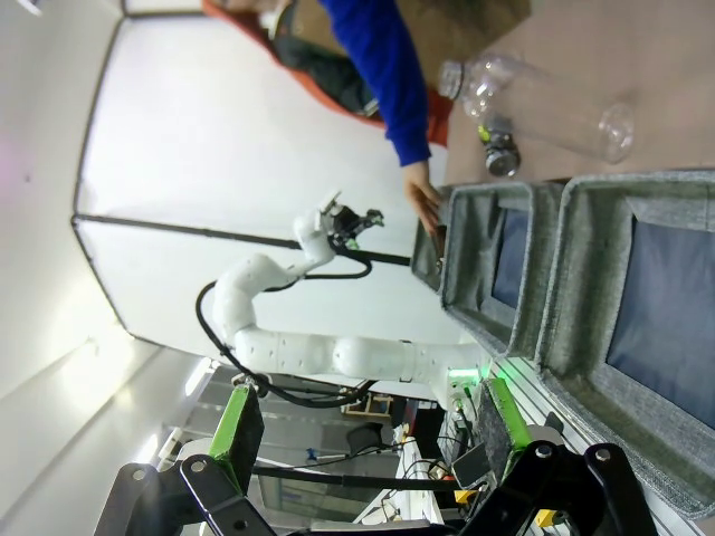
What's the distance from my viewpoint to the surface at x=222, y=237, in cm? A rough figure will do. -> ~148 centimetres
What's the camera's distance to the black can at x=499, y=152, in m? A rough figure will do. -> ~0.71 metres
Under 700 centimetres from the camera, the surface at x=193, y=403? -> yes
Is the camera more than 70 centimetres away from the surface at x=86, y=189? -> yes
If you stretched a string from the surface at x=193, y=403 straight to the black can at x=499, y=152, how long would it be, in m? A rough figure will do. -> ~4.10 metres
